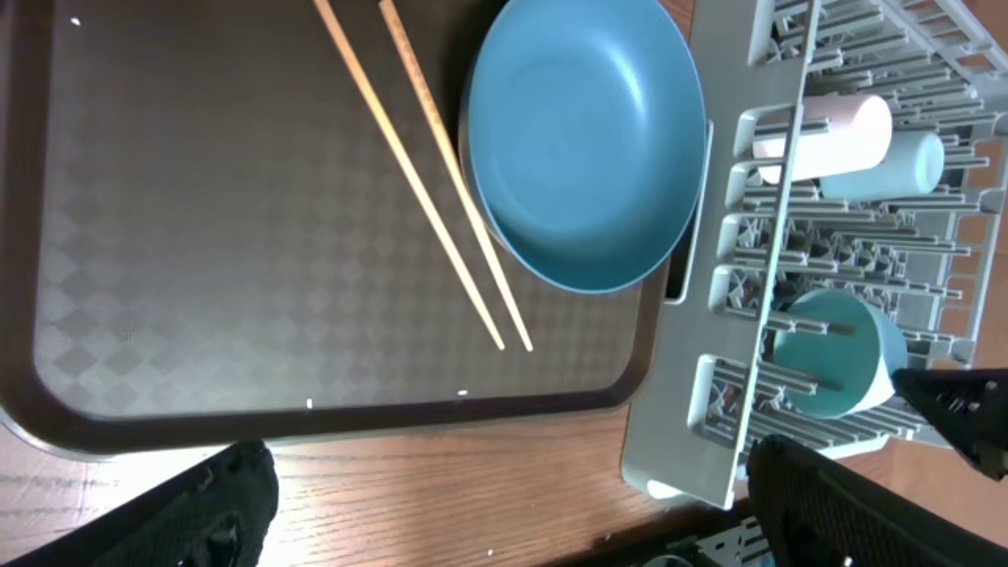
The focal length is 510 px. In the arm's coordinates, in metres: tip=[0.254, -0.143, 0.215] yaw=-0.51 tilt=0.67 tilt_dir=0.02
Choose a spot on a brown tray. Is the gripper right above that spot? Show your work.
Brown tray: at (232, 289)
Going straight down, the gripper lands at: (274, 298)
Gap right in the image ≈ -0.020 m
Gap up in the image ≈ 0.006 m
Image right, in the arm's axes = (cos(yaw), sin(yaw)) = (cos(-0.51), sin(-0.51)) = (0.873, -0.488)
Image up, in the arm's axes = (-sin(yaw), cos(yaw)) = (0.488, 0.873)
Move = gap right · image right + gap up · image up = -0.020 · (0.873, -0.488) + 0.006 · (0.488, 0.873) = (-0.015, 0.015) m
Goal = tip + move = (0.254, -0.143) + (-0.015, 0.015) = (0.239, -0.128) m
Length of the move = √((-0.015)² + 0.015²) = 0.021 m
Lined up (within 0.02 m)? 0.021 ≥ 0.02, so no
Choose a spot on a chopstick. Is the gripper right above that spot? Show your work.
Chopstick: at (470, 289)
Going straight down, the gripper lands at: (274, 298)
Gap right in the image ≈ 0.122 m
Gap up in the image ≈ -0.003 m
Image right, in the arm's axes = (cos(yaw), sin(yaw)) = (cos(-0.51), sin(-0.51)) = (0.873, -0.488)
Image up, in the arm's axes = (-sin(yaw), cos(yaw)) = (0.488, 0.873)
Move = gap right · image right + gap up · image up = 0.122 · (0.873, -0.488) + (-0.003) · (0.488, 0.873) = (0.105, -0.062) m
Goal = tip + move = (0.254, -0.143) + (0.105, -0.062) = (0.359, -0.205) m
Length of the move = √(0.105² + (-0.062)²) = 0.122 m
Lined up (within 0.02 m)? 0.122 ≥ 0.02, so no
